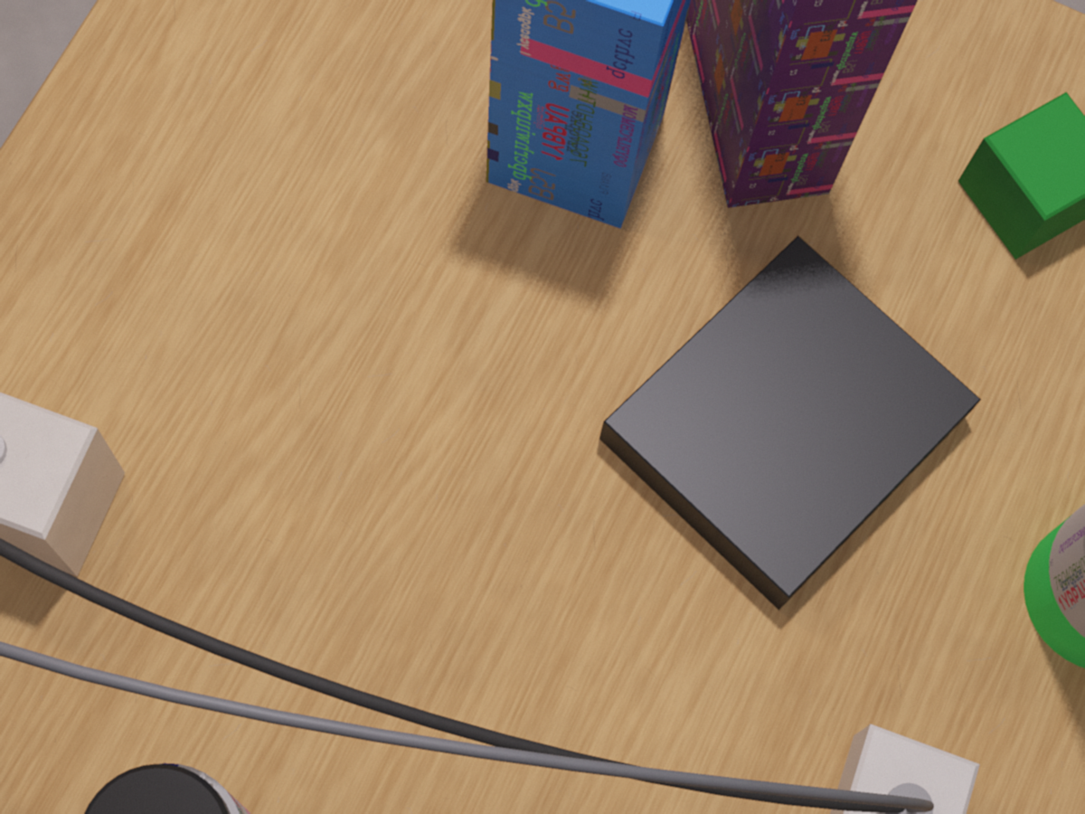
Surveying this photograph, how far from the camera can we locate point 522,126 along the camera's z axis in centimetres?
85.1

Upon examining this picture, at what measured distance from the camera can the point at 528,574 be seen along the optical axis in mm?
859

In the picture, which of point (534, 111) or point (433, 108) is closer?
point (534, 111)

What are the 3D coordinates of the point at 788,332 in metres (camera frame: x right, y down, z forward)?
(0.120, -0.036, 0.873)

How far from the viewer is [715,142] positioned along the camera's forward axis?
0.929 m

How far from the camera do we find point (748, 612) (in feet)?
2.814

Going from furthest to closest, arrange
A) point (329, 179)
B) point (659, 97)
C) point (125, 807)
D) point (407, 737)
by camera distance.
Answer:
1. point (329, 179)
2. point (659, 97)
3. point (125, 807)
4. point (407, 737)

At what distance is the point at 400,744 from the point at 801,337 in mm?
380

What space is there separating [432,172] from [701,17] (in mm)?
159

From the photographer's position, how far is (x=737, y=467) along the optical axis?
850 mm

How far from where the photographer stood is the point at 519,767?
830mm

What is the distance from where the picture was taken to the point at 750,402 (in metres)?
0.861

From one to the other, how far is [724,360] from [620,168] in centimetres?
10.5

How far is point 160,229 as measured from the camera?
2.975ft

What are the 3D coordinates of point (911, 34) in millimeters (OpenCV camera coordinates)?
(198, -200, 962)

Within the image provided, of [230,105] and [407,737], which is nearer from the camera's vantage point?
[407,737]

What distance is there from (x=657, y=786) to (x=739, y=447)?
0.535 feet

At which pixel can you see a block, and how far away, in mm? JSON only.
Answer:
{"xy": [1031, 175], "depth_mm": 881}
